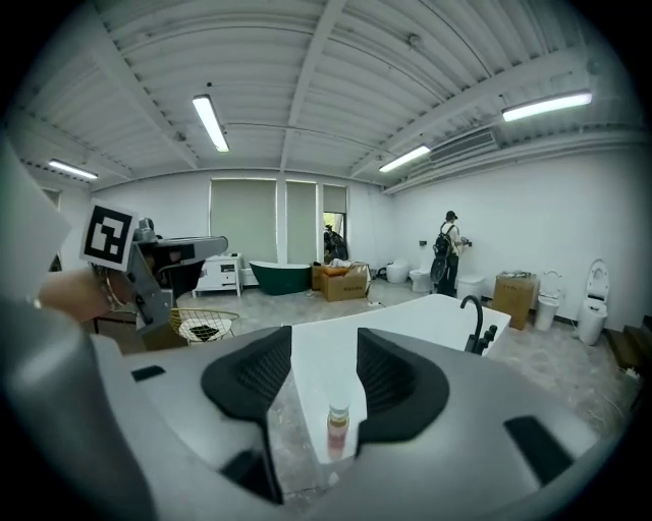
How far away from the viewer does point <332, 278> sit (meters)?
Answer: I'd estimate 2.584 meters.
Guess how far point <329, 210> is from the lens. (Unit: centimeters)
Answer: About 380.2 centimeters from the camera.
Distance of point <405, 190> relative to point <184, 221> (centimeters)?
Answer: approx 545.8 centimeters
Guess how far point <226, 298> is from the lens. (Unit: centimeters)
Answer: It's 259.8 centimeters away.
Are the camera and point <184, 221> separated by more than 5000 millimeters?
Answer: No.
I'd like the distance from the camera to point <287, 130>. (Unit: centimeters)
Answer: Approximately 179.0 centimeters.
